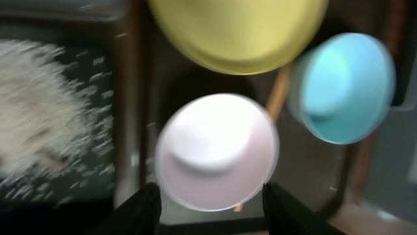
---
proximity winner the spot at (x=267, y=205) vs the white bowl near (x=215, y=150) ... The spot at (x=267, y=205)
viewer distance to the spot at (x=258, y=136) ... 23.4 centimetres
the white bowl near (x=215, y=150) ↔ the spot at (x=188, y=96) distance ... 7.0 centimetres
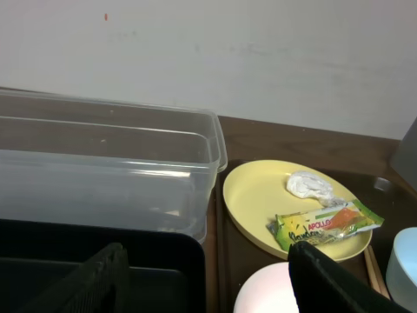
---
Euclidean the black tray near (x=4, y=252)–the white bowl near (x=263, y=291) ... 23.3 centimetres
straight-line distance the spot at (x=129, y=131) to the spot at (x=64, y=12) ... 32.1 centimetres
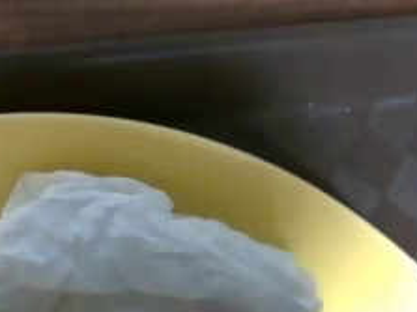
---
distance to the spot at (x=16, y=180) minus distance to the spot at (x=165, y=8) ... -3.7 centimetres
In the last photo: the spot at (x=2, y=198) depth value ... 11.1 centimetres
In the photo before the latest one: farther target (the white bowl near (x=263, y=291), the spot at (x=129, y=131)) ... The spot at (x=129, y=131)
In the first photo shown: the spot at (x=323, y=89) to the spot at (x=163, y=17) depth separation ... 7.1 centimetres
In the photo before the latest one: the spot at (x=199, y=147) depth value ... 37.0 centimetres
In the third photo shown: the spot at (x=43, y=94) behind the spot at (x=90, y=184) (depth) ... 2.6 centimetres
